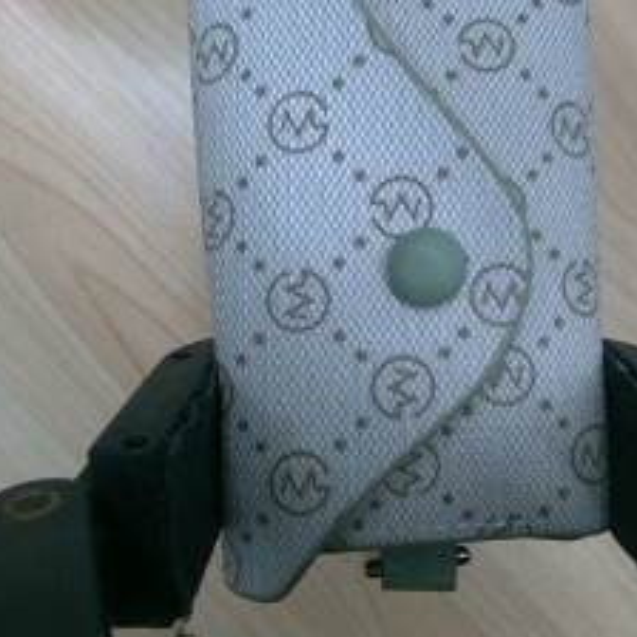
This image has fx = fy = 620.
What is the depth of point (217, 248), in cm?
8.6
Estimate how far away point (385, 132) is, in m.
0.082
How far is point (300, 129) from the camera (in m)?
0.082
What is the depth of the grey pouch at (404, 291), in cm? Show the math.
Real size ≈ 5.4 cm
Edge pixels: (215, 300), (596, 282)
Size in pixels = sqrt((596 - 215)^2 + (300 - 282)^2) = 381 px
Distance = focal length * real size / size in pixels = 620 * 5.4 / 381 = 8.8 cm
